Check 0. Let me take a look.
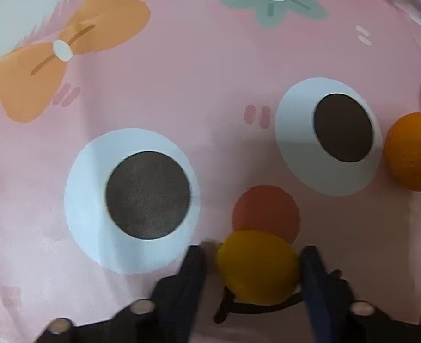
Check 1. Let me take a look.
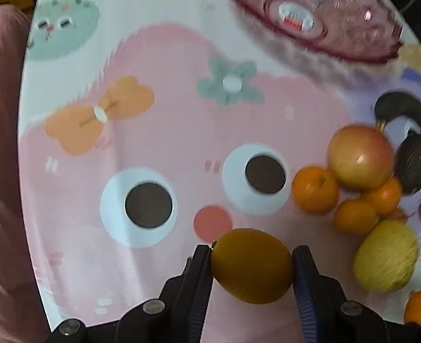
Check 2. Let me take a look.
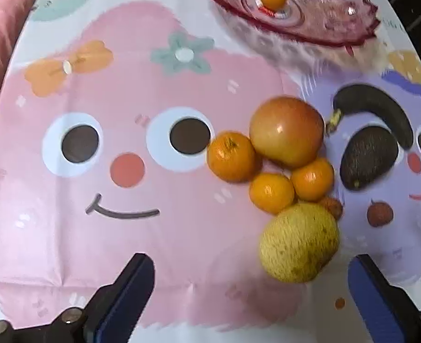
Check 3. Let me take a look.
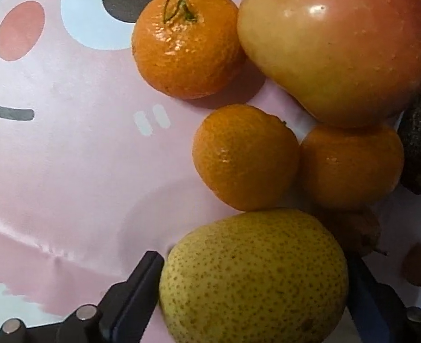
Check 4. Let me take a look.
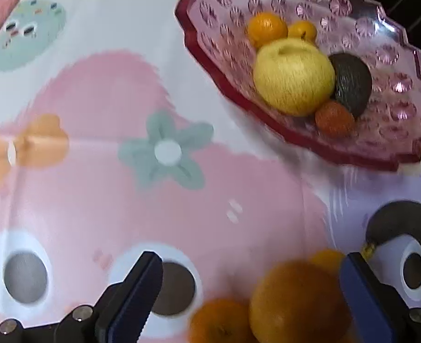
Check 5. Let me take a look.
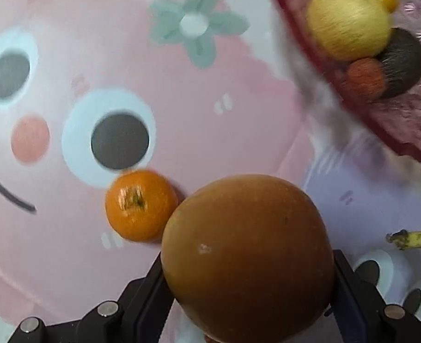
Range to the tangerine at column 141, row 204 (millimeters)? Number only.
154

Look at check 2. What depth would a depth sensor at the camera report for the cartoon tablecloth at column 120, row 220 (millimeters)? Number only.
244

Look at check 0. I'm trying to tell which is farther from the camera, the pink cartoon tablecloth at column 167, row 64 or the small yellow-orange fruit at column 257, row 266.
pink cartoon tablecloth

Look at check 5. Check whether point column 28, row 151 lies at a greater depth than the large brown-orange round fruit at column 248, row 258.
yes

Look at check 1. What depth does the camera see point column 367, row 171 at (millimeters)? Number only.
217

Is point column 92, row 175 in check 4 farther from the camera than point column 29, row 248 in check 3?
yes

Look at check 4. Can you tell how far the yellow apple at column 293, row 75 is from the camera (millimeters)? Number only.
193

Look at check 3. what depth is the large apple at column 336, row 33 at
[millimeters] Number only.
61

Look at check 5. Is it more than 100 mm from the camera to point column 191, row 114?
yes

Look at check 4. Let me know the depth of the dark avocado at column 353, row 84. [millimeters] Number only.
219

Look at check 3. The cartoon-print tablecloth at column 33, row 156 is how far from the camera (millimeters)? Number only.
120

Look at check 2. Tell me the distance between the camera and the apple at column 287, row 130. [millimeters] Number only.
223

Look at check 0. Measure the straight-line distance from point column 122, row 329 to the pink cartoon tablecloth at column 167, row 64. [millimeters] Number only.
123

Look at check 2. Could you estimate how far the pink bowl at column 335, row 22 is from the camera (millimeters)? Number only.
338

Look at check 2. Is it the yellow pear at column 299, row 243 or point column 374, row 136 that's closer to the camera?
yellow pear at column 299, row 243

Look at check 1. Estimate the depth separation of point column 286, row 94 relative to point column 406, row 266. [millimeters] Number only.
107

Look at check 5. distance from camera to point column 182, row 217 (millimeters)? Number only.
95

